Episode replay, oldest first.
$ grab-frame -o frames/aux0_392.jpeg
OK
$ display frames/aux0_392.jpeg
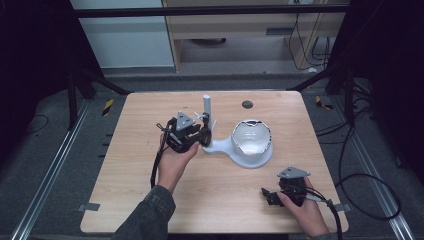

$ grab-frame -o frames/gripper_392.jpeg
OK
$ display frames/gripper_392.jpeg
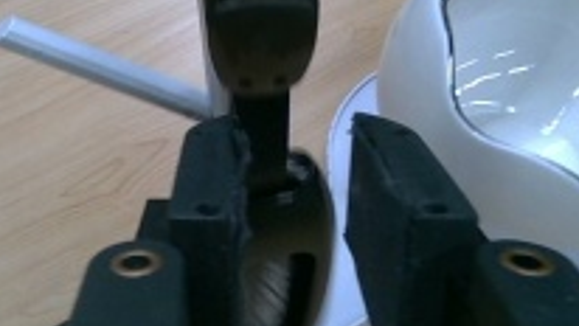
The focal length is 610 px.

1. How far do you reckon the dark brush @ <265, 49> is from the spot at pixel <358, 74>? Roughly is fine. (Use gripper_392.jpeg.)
240 mm
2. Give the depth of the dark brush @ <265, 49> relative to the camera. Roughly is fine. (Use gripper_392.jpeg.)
125 mm
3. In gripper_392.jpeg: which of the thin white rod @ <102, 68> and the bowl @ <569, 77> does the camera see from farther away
the bowl
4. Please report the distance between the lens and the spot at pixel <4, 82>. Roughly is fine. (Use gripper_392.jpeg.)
342 mm
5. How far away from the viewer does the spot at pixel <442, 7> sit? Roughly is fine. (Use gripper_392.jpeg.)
227 mm
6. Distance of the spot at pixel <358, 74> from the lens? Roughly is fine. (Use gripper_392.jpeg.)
359 mm
